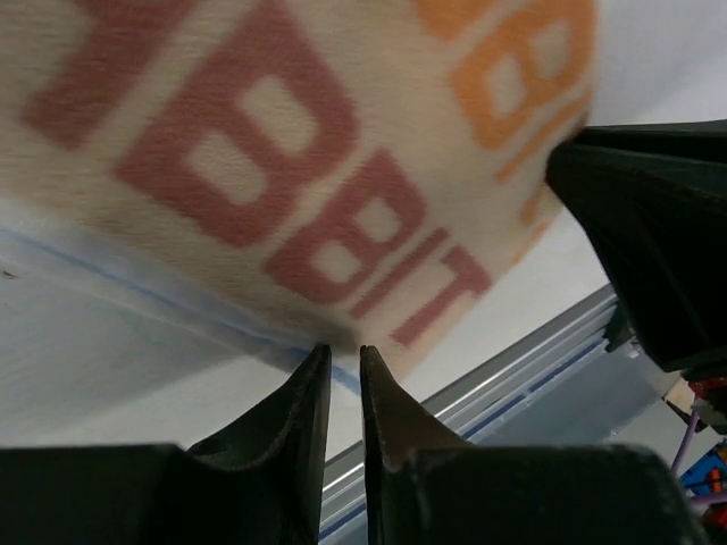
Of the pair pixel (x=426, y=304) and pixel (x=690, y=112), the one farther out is pixel (x=690, y=112).
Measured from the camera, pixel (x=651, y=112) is 195 millimetres away.
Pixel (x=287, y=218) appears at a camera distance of 116 millimetres.
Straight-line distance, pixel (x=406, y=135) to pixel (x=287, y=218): 38 millimetres.
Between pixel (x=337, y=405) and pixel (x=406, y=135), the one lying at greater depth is pixel (x=337, y=405).
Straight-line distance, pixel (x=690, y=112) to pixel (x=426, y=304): 167 millimetres.
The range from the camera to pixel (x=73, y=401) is 122 millimetres.
